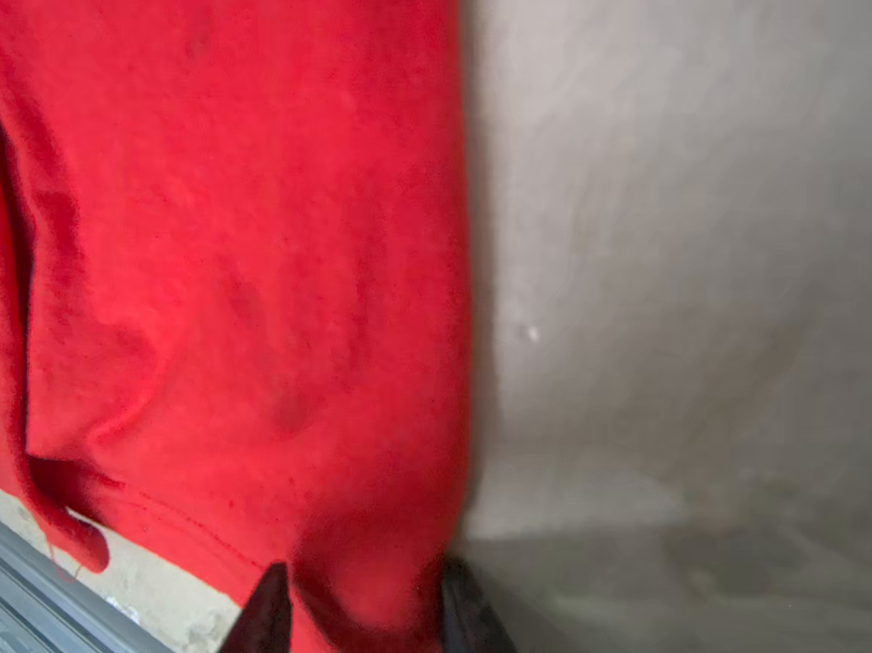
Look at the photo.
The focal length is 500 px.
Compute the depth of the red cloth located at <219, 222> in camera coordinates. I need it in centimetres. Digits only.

9.0

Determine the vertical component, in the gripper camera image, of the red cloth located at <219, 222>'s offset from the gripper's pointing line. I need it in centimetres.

up: 6.1

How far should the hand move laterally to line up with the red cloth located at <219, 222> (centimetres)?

left: 2.6

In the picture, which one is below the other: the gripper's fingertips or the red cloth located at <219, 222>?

the gripper's fingertips

